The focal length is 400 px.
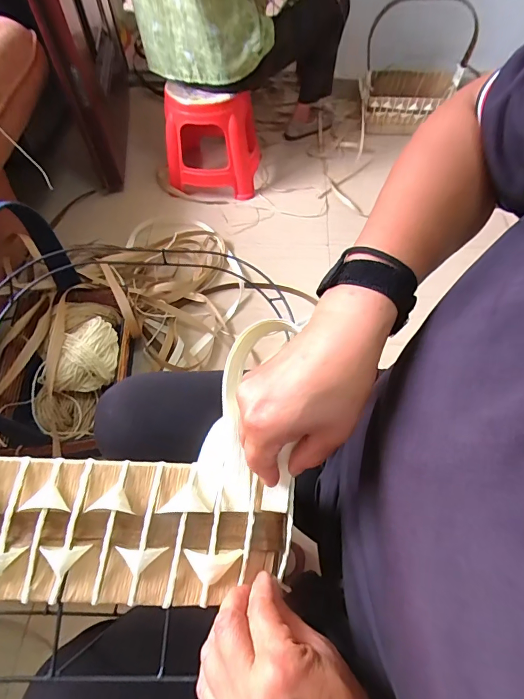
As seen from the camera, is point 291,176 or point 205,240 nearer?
point 205,240

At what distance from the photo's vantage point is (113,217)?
138.5cm

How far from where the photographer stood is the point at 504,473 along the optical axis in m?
0.184

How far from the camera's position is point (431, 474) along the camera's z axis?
21.1cm

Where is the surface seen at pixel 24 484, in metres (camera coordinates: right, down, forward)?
(-0.184, 0.105, 0.311)

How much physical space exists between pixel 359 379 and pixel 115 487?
8.07 inches

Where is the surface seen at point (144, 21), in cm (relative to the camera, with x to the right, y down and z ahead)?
(-31.4, -87.7, 106.9)

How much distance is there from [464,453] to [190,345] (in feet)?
3.055

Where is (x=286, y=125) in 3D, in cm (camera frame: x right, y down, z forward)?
(9.6, -87.0, 155.5)

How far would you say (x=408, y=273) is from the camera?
0.861ft

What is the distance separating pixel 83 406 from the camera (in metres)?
0.870

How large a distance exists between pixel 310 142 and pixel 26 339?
118.9 cm

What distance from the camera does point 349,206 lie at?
1312 mm

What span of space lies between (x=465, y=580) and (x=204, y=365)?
33.63 inches

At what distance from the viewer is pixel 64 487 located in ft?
1.020

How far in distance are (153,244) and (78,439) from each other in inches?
26.30

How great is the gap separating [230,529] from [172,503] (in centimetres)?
5.0

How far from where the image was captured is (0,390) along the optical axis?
2.841 feet

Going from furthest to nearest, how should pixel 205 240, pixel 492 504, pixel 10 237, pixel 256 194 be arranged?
pixel 256 194, pixel 205 240, pixel 10 237, pixel 492 504

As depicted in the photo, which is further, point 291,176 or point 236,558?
point 291,176

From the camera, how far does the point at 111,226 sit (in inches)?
54.33

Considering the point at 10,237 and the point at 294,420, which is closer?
the point at 294,420

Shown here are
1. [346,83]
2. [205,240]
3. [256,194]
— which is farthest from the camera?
[346,83]
